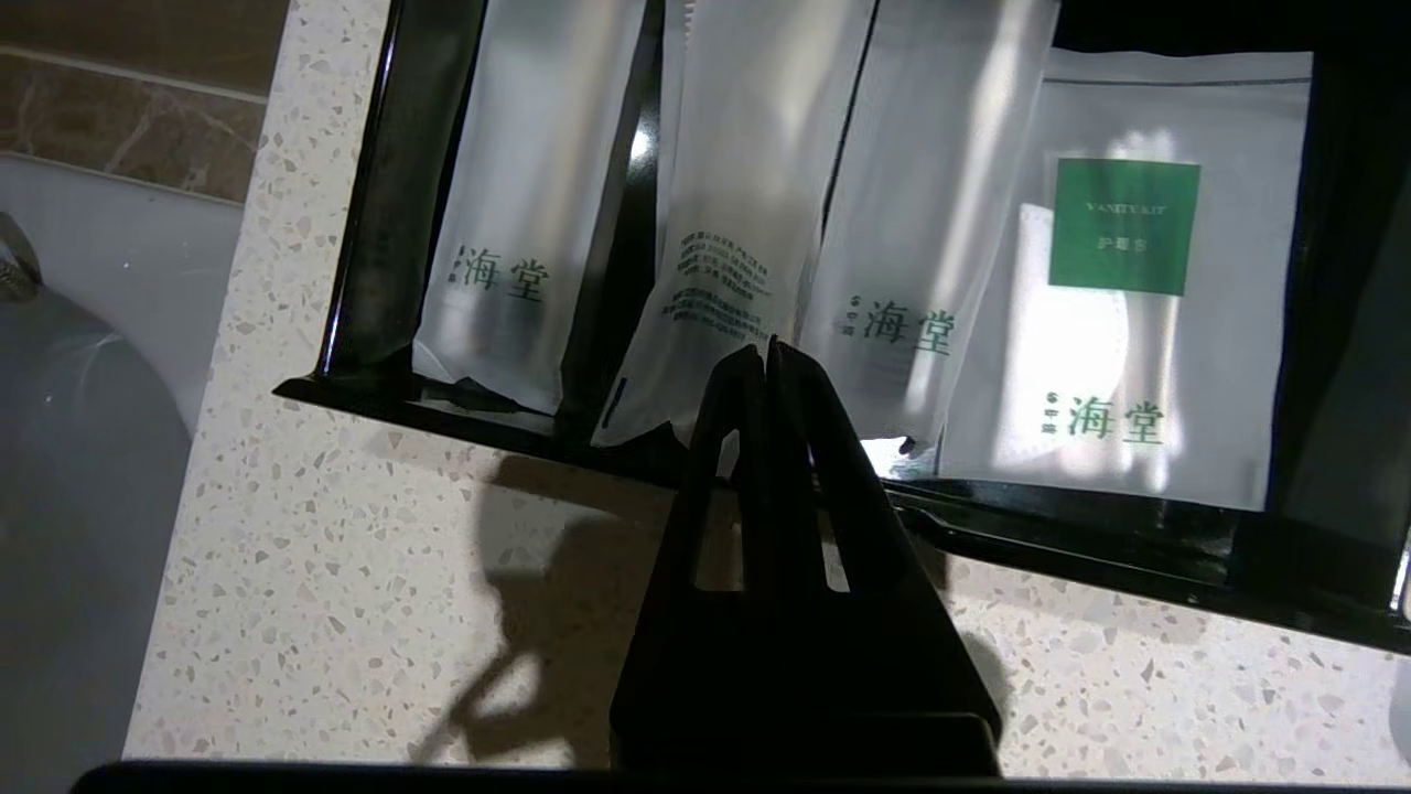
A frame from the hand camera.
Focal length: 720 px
Approaching the narrow white pouch to sweep it apart from the green square: come at it from the right or left, in camera terms?
right
Interpolating halfway from the green square toward the narrow white pouch, is the new point to the left or right of where you started?
left
